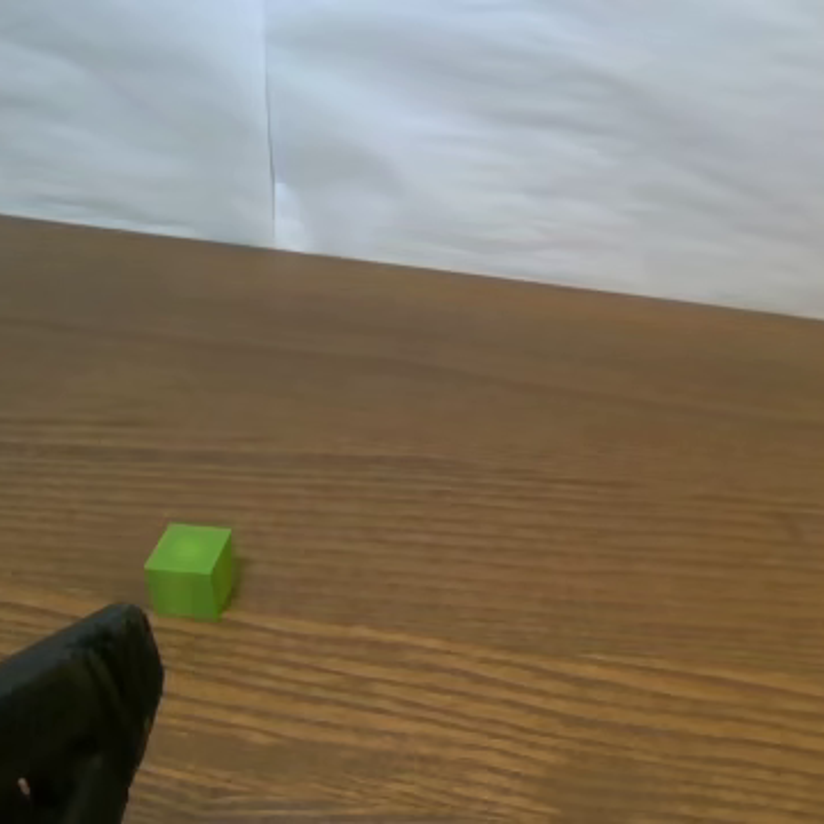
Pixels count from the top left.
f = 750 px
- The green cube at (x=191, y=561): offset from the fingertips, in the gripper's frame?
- 0.137 m left / 0.120 m down / 0.163 m forward.
